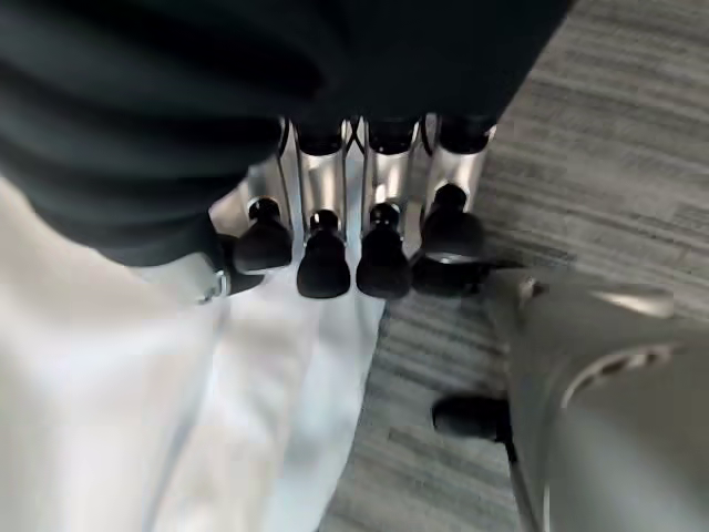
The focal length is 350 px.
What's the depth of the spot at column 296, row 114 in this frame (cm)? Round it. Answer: About 7 cm from the camera.
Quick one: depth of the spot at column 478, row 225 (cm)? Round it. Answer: 11 cm.
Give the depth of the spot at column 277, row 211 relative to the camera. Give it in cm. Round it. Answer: Looks like 13 cm.
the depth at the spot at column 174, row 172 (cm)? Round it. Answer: Roughly 6 cm.
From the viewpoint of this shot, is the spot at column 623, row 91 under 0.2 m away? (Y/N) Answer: N.
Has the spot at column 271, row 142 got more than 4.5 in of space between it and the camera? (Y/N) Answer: N.
